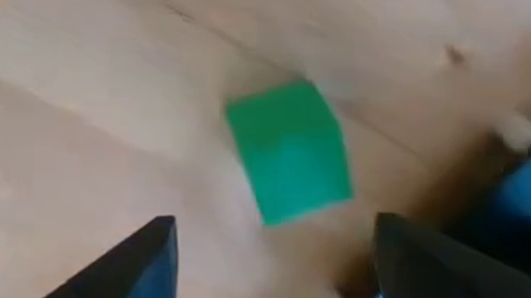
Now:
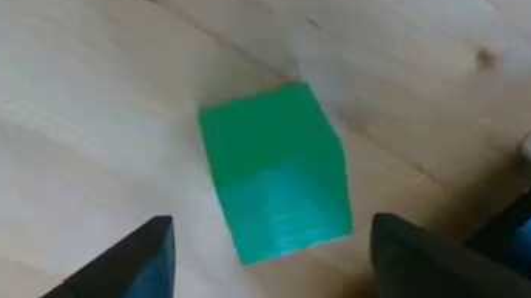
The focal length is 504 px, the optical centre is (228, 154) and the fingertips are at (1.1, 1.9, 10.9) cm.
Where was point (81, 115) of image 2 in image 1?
[132, 112]
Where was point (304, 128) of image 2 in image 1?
[311, 113]
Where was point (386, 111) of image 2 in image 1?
[376, 100]
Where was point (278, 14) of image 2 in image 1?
[286, 26]
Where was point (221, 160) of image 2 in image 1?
[245, 142]
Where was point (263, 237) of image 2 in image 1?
[280, 196]
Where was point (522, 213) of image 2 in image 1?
[494, 181]
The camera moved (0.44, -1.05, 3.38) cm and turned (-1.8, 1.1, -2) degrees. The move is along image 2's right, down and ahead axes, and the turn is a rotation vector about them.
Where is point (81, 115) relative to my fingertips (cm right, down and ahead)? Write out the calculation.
Match in image 1: (132, 112)
Lens distortion: small
Without the rotation = (132, 112) rotated by (1.8, -1.1, 2) degrees = (123, 92)
Parallax in x = 123 − 81 = 42 px
Pixels from centre = 123 − 228 = -105 px
Depth = (focal length × move right − pixels from centre × move ahead) ÷ parallax = (504 × 0.44 − (-105) × 3.38) ÷ 42 = (221.76 − (-354.9)) ÷ 42 = 576.66 ÷ 42 = 13.7 cm
Right of the camera = (x − centre x) × depth ÷ focal length = (81 − 228) × 13.7 ÷ 504 = -4.0 cm
Down from the camera = (y − centre y) × depth ÷ focal length = (115 − 154) × 13.7 ÷ 504 = -1.1 cm
Offset = (right, down, depth) − fingertips = (-4.0, -1.1, 13.7) − (1.1, 1.9, 10.9) = (-5.1, -3.0, 2.8) cm
Is that point where the fingertips would close? no
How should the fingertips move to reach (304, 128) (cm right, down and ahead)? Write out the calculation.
Match in image 1: (311, 113)
Lens distortion: small
Without the rotation = (311, 113) rotated by (1.8, -1.1, 2) degrees = (303, 100)
Parallax in y = 100 − 128 = -28 px
Pixels from centre = 100 − 154 = -54 px
Depth = (focal length × move down − pixels from centre × move ahead) ÷ parallax = (504 × (-1.05) − (-54) × 3.38) ÷ (-28) = (-529.2 − (-182.52)) ÷ (-28) = -346.68 ÷ (-28) = 12.4 cm
Right of the camera = (x − centre x) × depth ÷ focal length = (304 − 228) × 12.4 ÷ 504 = 1.9 cm
Down from the camera = (y − centre y) × depth ÷ focal length = (128 − 154) × 12.4 ÷ 504 = -0.6 cm
Offset = (right, down, depth) − fingertips = (1.9, -0.6, 12.4) − (1.1, 1.9, 10.9) = (0.8, -2.5, 1.5) cm
Is that point where the fingertips would close? no
